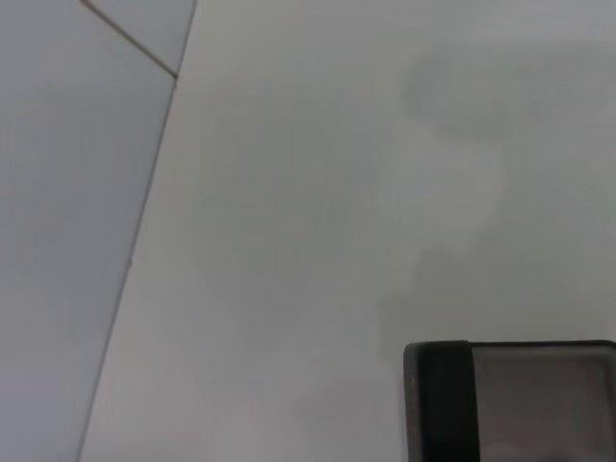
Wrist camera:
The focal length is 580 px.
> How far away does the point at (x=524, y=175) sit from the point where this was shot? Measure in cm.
~30.7 cm
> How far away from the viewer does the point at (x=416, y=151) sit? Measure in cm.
~33.8 cm
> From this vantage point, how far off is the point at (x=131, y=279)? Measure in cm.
~40.5 cm
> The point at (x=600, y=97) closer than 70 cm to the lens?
yes
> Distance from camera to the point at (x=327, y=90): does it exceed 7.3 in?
yes
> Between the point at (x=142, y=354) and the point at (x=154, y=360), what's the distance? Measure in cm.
~1.1 cm
